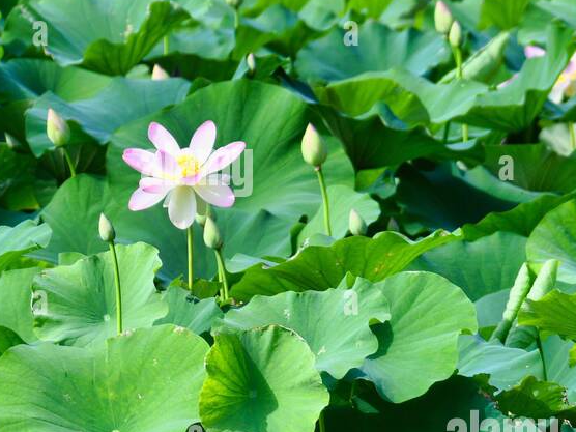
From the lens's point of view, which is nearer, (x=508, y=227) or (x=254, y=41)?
(x=508, y=227)

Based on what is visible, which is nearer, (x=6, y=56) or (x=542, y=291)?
(x=542, y=291)

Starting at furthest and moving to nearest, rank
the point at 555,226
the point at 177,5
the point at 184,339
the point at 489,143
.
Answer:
the point at 177,5 → the point at 489,143 → the point at 555,226 → the point at 184,339

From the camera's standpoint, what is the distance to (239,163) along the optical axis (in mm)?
1990

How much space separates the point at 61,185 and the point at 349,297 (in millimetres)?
617

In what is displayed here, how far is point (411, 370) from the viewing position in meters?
1.43

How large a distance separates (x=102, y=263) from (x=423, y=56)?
97 centimetres

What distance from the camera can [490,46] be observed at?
237 cm

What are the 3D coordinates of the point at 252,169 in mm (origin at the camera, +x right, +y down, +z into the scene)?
(-50, -64, 2003)

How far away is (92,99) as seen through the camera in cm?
205

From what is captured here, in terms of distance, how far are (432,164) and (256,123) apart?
279mm

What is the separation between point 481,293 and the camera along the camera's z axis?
1790mm

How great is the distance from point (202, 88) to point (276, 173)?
0.15 metres

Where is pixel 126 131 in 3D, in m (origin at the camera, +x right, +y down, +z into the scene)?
(-0.22, -0.11, 1.94)

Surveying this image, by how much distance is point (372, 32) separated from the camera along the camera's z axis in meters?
2.42

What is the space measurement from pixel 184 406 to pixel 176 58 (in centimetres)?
101

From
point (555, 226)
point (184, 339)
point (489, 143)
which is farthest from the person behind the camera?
point (489, 143)

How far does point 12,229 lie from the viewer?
1.76 m

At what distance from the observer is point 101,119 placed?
2.01 meters

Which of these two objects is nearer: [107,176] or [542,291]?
[542,291]

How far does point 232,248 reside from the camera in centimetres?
190

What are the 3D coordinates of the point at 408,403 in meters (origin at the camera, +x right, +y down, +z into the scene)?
(0.12, 0.19, 1.46)

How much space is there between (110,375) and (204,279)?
0.38 meters
